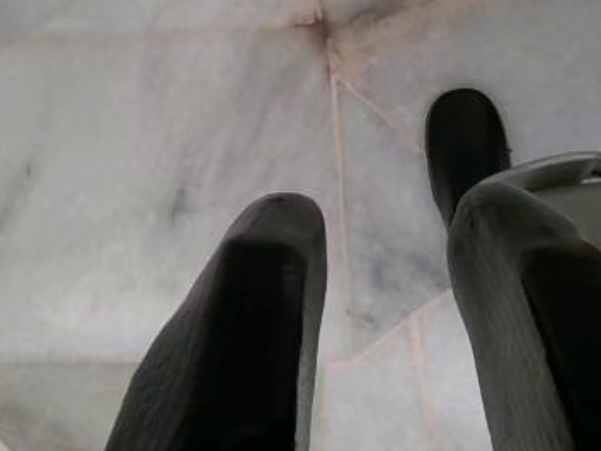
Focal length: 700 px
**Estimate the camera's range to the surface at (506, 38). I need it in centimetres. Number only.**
61.2

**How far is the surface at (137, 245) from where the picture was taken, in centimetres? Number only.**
72.3

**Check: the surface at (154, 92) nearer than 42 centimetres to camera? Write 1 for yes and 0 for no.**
0

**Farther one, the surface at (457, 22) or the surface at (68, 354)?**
surface at (68, 354)

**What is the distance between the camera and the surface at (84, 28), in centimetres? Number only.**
69.6

